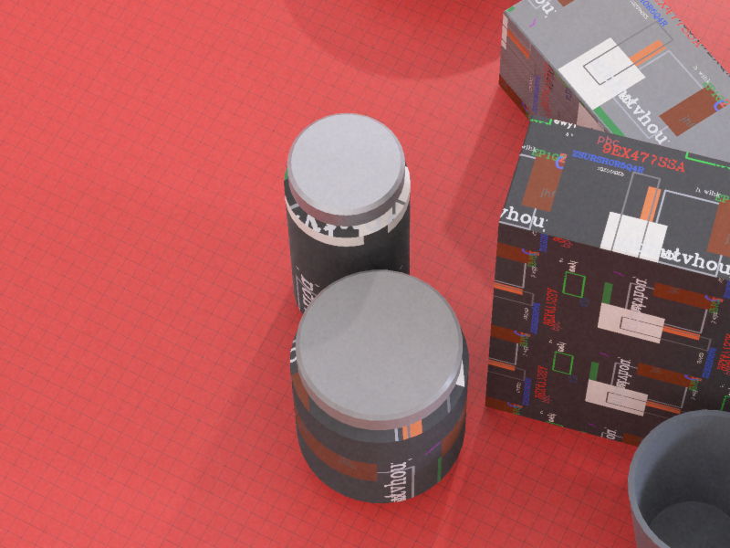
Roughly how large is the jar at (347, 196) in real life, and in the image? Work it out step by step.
True size: about 7.9 cm
Endpoints: (340, 113), (355, 272)
Apparent size = sqrt((355 - 340)^2 + (272 - 113)^2) = 160 px
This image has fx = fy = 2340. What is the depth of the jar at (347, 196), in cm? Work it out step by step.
Distance = focal length * true size / apparent size = 2340 * 7.9 / 160 = 115.5 cm
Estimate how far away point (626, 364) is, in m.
1.107
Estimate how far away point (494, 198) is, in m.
1.252
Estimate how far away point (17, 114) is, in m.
1.281
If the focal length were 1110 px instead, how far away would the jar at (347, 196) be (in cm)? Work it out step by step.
Distance = focal length * true size / apparent size = 1110 * 7.9 / 160 = 54.8 cm
